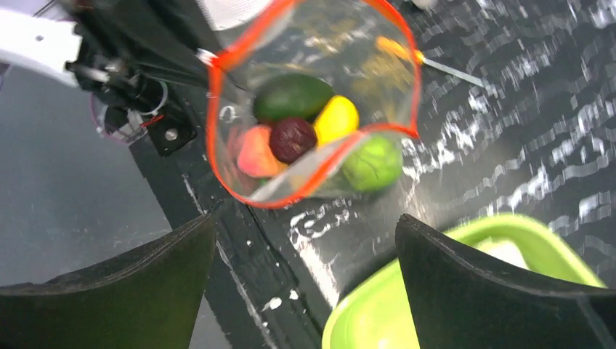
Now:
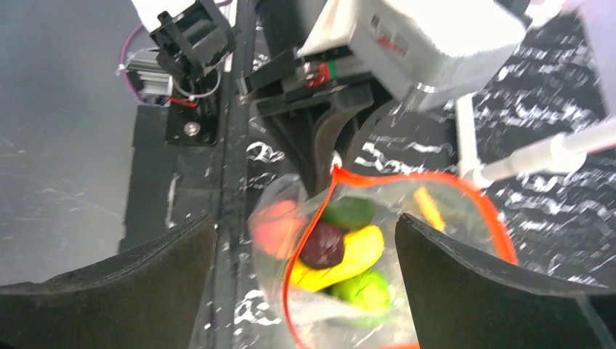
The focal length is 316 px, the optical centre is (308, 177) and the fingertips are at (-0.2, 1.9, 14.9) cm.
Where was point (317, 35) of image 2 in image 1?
out of view
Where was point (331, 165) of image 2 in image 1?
[202, 60]
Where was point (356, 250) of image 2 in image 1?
[330, 124]
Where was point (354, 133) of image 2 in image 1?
[177, 20]
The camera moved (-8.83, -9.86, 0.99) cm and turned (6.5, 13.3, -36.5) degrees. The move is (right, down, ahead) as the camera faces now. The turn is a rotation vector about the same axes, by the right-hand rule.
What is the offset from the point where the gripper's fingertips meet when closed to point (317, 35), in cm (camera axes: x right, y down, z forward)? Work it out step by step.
Match in image 1: out of view, so can't triangulate
Estimated depth ≈ 13.4 cm
Right of the camera = (x - centre x) * depth / focal length = (317 - 308) * 13.4 / 316 = 0.4 cm
Down from the camera = (y - centre y) * depth / focal length = (35 - 177) * 13.4 / 316 = -6.0 cm
From the fingertips = (right, down, depth) - fingertips = (0.4, -6.0, 13.4) - (-0.2, 1.9, 14.9) = (0.6, -7.9, -1.5) cm
Would the fingertips close on that exact spot? no
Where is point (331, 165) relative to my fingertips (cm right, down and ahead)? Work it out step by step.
Match in image 1: (202, 60)
Lens distortion: small
Corrected for the turn = (202, 60) rotated by (-6.5, -13.3, 36.5) degrees = (211, 26)
Disparity in y = 26 - 165 = -139 px
Pixels from centre = 26 - 177 = -151 px
Depth = (focal length * move down - pixels from centre * move ahead) / disparity = (316 * (-9.86) - (-151) * 0.99) / (-139) = (-3115.76 - (-149.49)) / (-139) = -2966.27 / (-139) = 21.3 cm
Right of the camera = (x - centre x) * depth / focal length = (331 - 308) * 21.3 / 316 = 1.6 cm
Down from the camera = (y - centre y) * depth / focal length = (165 - 177) * 21.3 / 316 = -0.8 cm
From the fingertips = (right, down, depth) - fingertips = (1.6, -0.8, 21.3) - (-0.2, 1.9, 14.9) = (1.8, -2.7, 6.4) cm
Would the fingertips close on that exact spot? no
